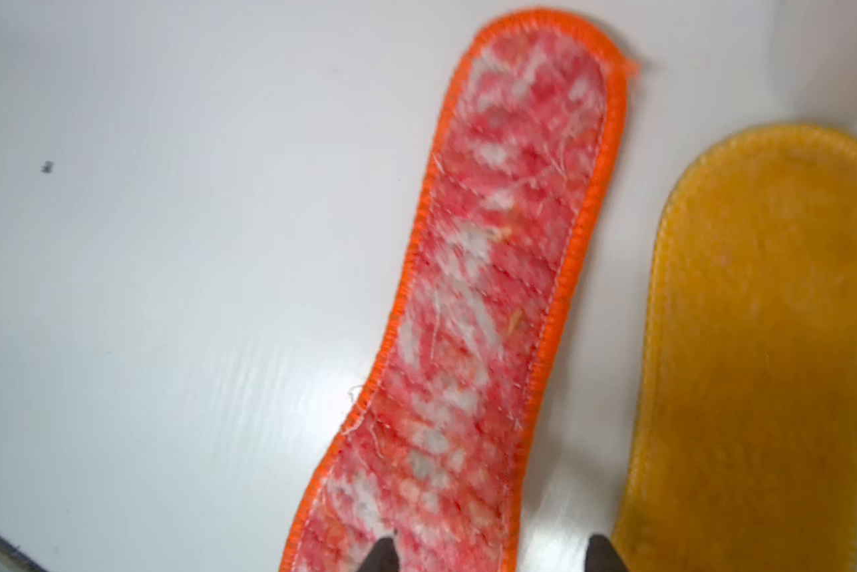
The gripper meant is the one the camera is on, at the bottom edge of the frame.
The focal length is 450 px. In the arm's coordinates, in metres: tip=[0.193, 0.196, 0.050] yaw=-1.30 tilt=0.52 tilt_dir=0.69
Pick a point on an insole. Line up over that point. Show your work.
Insole: pixel (789, 215)
Going straight down, the gripper lands at: (516, 501)
Error right in the picture ~ 0.070 m
Error up in the picture ~ 0.074 m
Picture right, in the arm's axes = (cos(yaw), sin(yaw)) = (cos(-1.30), sin(-1.30)) = (0.267, -0.964)
Picture up, in the arm's axes = (-sin(yaw), cos(yaw)) = (0.964, 0.267)
Move = error right * picture right + error up * picture up = 0.070 * (0.267, -0.964) + 0.074 * (0.964, 0.267) = (0.090, -0.048) m
Goal = tip + move = (0.193, 0.196) + (0.090, -0.048) = (0.283, 0.148) m
Distance to move = sqrt(0.090**2 + (-0.048)**2) = 0.102 m
Lined up to begin with (within 0.02 m)? 0.102 >= 0.02, so no
